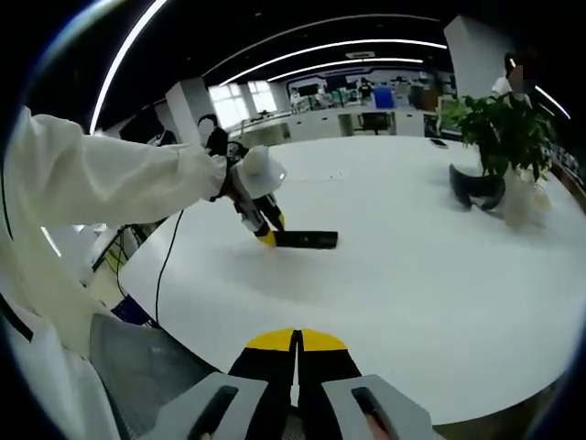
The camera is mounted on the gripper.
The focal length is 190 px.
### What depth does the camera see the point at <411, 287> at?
10.0 inches.

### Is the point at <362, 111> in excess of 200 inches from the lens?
No.

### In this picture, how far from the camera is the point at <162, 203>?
9.4 inches.

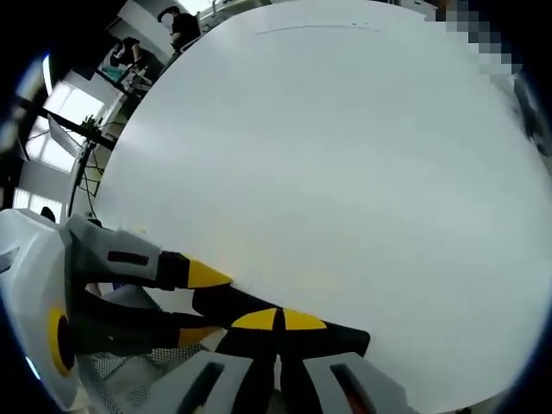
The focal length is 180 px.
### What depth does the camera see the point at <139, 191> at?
9.7 inches.

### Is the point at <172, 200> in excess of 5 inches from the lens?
Yes.

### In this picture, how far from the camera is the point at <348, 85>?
5.9 inches.

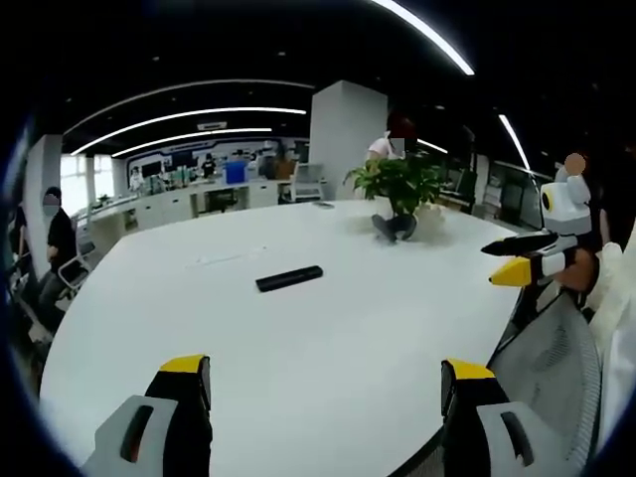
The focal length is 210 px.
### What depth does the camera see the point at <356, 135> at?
98.7 inches.

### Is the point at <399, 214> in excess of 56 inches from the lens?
No.

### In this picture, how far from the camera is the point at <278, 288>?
16.6 inches.

